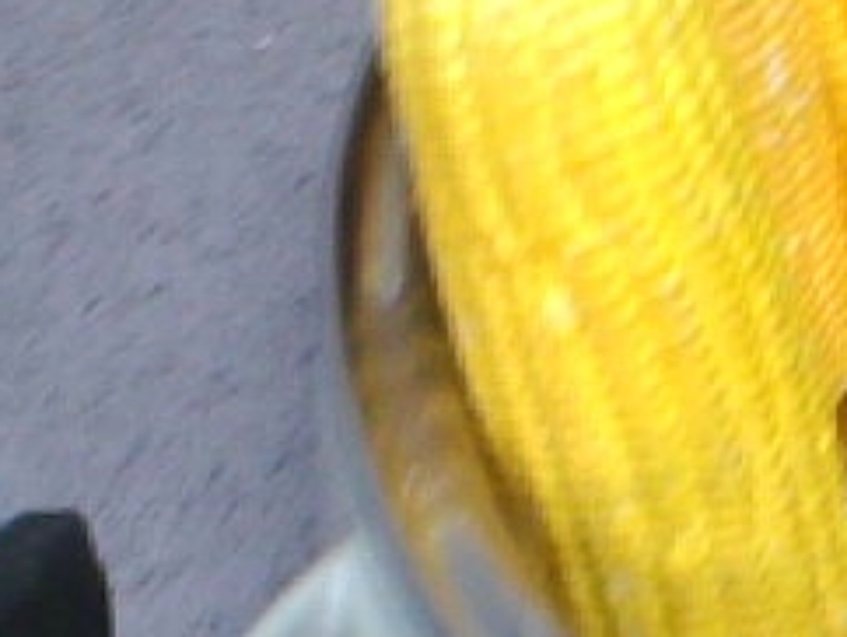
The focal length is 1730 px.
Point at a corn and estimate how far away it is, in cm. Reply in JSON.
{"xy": [652, 400], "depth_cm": 24.2}
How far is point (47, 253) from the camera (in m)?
0.421
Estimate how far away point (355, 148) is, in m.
0.270
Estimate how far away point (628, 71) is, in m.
0.224
